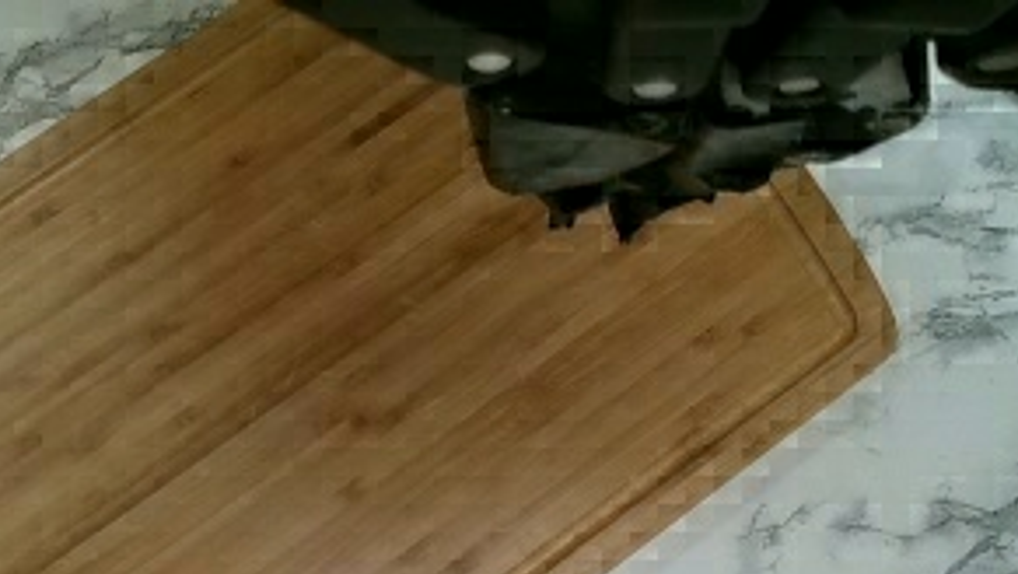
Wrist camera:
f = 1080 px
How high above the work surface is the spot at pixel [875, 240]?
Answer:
0.0 cm
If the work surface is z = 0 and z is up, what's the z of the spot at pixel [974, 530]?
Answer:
0.0 cm
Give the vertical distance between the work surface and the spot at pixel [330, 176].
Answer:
1.6 cm
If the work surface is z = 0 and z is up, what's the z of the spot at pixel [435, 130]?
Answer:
1.7 cm
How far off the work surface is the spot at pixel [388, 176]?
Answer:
1.6 cm
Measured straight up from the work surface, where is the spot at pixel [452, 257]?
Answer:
1.6 cm
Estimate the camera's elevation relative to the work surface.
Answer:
45.1 cm
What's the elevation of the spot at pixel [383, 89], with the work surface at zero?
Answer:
1.6 cm
